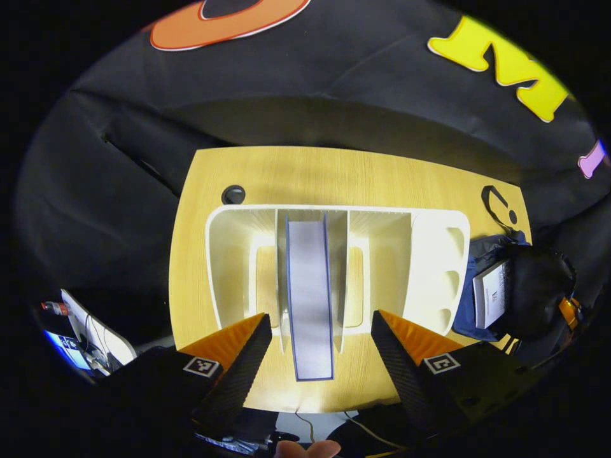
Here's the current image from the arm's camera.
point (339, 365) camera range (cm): 32
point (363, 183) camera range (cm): 42
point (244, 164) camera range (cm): 42
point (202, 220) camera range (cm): 38
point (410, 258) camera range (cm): 21
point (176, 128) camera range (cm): 36
